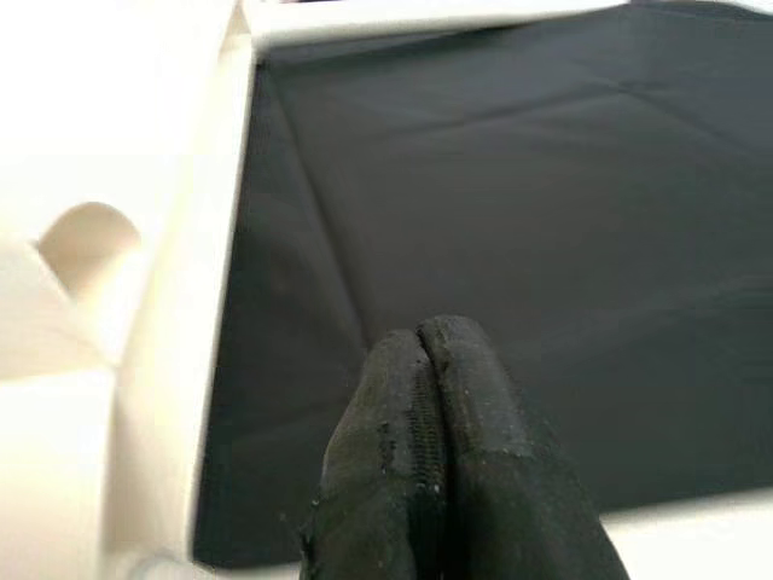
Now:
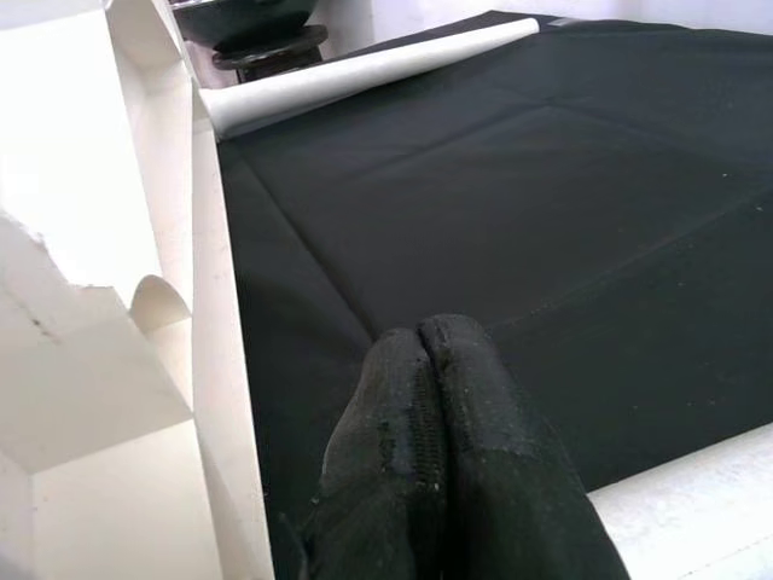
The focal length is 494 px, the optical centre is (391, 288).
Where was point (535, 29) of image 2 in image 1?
[627, 1]
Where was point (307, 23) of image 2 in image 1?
out of view
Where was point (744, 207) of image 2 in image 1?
out of view
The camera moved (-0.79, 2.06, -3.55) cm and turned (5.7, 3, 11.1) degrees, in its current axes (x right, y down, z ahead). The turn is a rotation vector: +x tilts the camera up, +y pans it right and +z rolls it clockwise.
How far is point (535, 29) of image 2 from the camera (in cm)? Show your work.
Match in image 1: (627, 1)
Lens distortion: small
Without the rotation = (627, 1) rotated by (-5.7, -3, -11.1) degrees = (534, 34)
Parallax in y = 34 - 29 = 5 px, too small to triangulate
Depth by eye ≈ 68.0 cm
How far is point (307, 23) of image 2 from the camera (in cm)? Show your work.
Match in image 1: out of view, so can't triangulate
Depth by eye ≈ 110.2 cm
